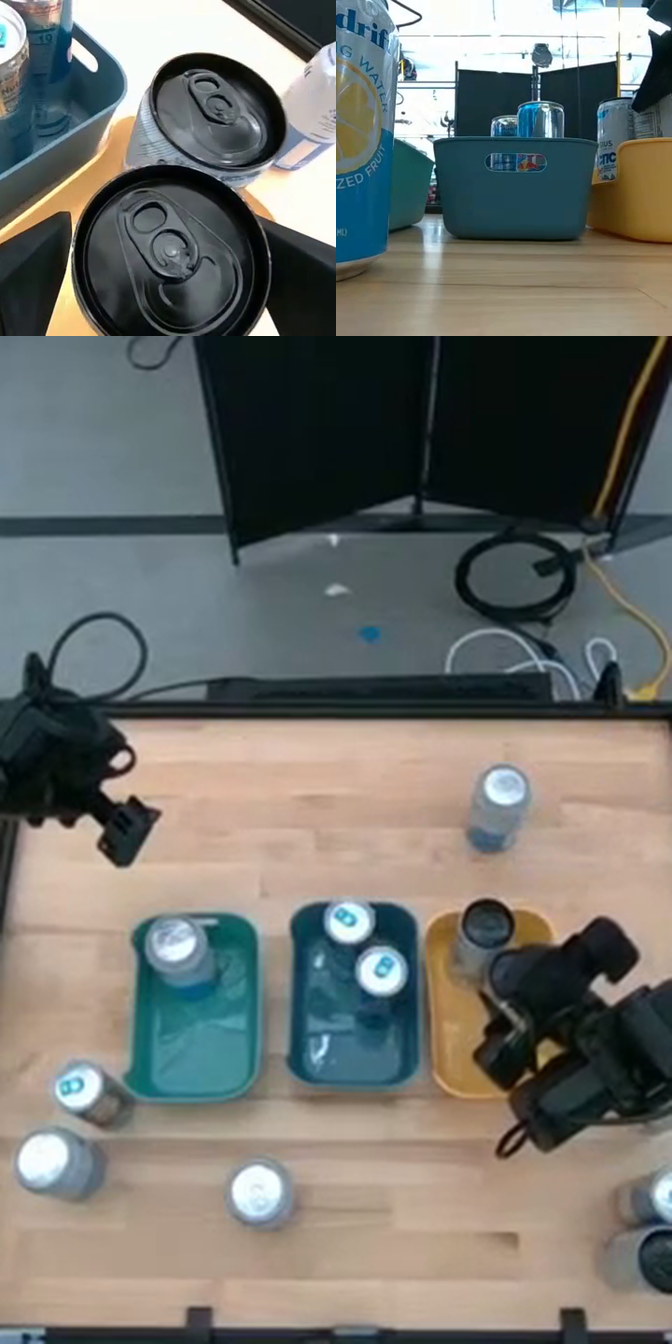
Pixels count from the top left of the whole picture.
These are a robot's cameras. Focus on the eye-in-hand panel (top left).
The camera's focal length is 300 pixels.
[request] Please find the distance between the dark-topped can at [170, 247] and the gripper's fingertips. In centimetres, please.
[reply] Approximately 3.2cm
